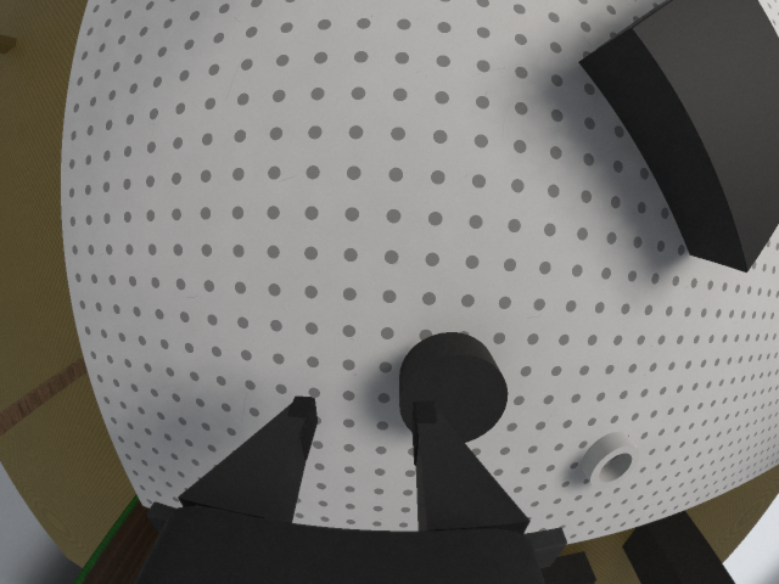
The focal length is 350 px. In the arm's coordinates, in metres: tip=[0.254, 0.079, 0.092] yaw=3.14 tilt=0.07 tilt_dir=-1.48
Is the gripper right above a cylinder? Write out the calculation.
Cylinder: at (454, 383)
Spot straight below the gripper: (376, 333)
Error right in the picture: about 0.043 m
Error up in the picture: about -0.015 m
Picture right, in the arm's axes = (cos(yaw), sin(yaw)) = (cos(3.14), sin(3.14)) = (-1.000, 0.002)
Picture up, in the arm's axes = (-sin(yaw), cos(yaw)) = (-0.002, -1.000)
Move = error right * picture right + error up * picture up = 0.043 * (-1.000, 0.002) + (-0.015) * (-0.002, -1.000) = (-0.043, 0.015) m
New position = tip + move = (0.254, 0.079) + (-0.043, 0.015) = (0.211, 0.094) m
Distance to move = sqrt((-0.043)^2 + 0.015^2) = 0.046 m
Lined up (within 0.02 m)? 0.046 >= 0.02, so no
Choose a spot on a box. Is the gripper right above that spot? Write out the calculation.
Box: at (702, 118)
Spot straight below the gripper: (376, 333)
Error right in the picture: about 0.164 m
Error up in the picture: about 0.136 m
Picture right, in the arm's axes = (cos(yaw), sin(yaw)) = (cos(3.14), sin(3.14)) = (-1.000, 0.002)
Picture up, in the arm's axes = (-sin(yaw), cos(yaw)) = (-0.002, -1.000)
Move = error right * picture right + error up * picture up = 0.164 * (-1.000, 0.002) + 0.136 * (-0.002, -1.000) = (-0.164, -0.136) m
New position = tip + move = (0.254, 0.079) + (-0.164, -0.136) = (0.090, -0.057) m
Distance to move = sqrt((-0.164)^2 + (-0.136)^2) = 0.213 m
Lined up (within 0.02 m)? 0.213 >= 0.02, so no
